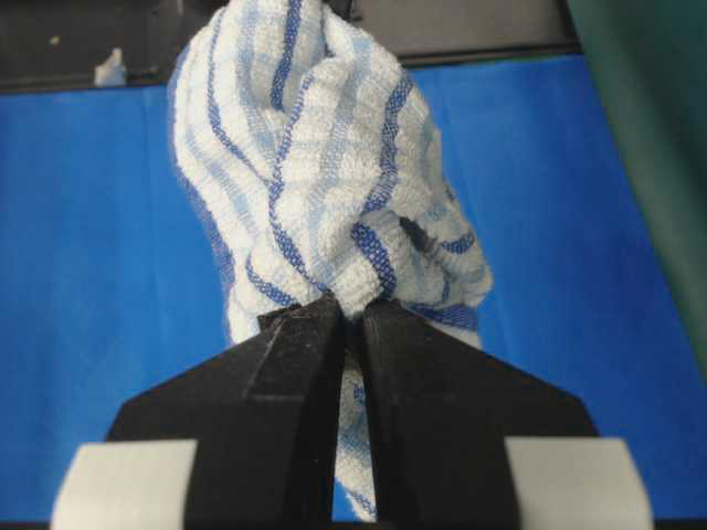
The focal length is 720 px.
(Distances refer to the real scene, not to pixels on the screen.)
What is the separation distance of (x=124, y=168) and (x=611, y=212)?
1.423 ft

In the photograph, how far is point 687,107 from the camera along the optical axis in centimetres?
60.9

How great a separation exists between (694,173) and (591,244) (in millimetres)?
102

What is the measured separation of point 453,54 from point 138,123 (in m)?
0.311

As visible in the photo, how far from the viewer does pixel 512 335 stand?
58.4 centimetres

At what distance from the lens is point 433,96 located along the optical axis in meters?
0.687

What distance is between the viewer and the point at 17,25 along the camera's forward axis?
2.275ft

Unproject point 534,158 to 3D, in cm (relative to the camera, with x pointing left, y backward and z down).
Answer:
(-17.1, -66.5, -10.8)

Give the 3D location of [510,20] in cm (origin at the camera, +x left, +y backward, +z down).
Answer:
(-16.7, -73.9, -26.3)

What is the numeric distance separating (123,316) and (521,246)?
1.106 ft

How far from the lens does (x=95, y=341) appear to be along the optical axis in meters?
0.553

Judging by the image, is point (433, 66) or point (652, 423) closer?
point (652, 423)

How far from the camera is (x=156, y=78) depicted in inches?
26.18

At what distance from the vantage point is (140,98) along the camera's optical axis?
0.660 metres

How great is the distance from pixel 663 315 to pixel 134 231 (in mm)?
449

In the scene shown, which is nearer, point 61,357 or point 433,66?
point 61,357

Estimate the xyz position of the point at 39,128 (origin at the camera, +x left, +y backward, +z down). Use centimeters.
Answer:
(27.6, -63.8, -13.1)

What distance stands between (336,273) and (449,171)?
20.32 inches

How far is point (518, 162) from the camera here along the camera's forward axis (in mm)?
661

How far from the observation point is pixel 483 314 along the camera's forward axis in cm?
59.0
